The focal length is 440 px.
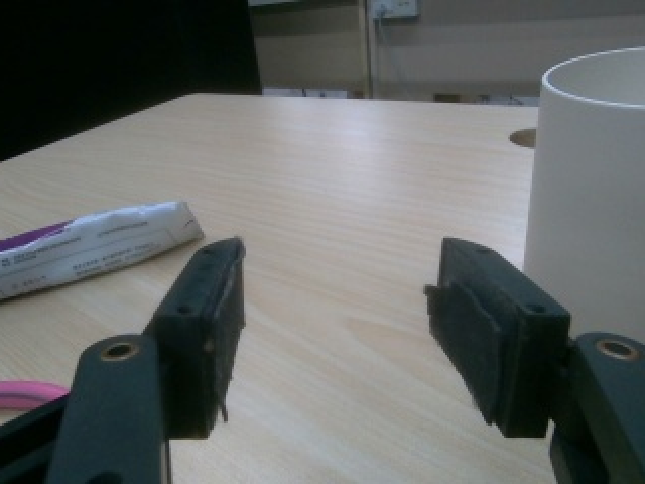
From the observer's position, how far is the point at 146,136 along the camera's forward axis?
524 mm

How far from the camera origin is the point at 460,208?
0.930ft

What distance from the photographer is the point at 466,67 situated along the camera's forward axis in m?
1.509

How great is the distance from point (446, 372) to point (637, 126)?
105mm

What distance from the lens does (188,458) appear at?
0.155 meters

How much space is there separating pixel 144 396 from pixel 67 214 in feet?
1.177

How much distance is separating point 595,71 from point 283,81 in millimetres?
1915

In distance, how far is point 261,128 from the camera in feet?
1.603

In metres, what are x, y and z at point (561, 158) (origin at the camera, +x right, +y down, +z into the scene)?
(0.079, -0.028, 0.148)

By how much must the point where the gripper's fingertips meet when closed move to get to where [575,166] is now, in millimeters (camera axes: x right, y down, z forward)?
(78, -31, 32)

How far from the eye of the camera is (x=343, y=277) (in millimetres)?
236

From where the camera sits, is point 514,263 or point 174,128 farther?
point 174,128

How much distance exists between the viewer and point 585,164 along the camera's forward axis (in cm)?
14.1

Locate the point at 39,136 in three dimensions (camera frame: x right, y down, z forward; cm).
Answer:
(-76.5, -28.6, 114.1)

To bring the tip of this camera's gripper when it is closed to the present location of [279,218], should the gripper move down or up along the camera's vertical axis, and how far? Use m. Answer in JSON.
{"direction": "up", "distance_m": 0.023}

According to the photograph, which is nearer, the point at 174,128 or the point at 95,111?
the point at 174,128

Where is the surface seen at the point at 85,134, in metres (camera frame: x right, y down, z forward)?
(-0.321, -0.146, 0.576)

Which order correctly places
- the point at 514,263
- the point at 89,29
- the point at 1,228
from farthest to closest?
the point at 89,29
the point at 1,228
the point at 514,263

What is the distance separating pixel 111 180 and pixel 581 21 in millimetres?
1394

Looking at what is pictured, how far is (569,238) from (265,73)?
2.016 meters

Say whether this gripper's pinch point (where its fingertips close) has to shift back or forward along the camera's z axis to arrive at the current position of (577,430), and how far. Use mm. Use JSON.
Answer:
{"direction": "back", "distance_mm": 45}

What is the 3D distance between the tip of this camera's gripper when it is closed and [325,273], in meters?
0.129

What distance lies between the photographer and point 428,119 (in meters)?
0.441

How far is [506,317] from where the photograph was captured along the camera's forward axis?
0.075 m

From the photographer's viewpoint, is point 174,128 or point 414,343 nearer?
point 414,343

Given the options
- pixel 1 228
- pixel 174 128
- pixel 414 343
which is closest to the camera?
pixel 414 343

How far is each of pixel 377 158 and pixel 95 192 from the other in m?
0.254
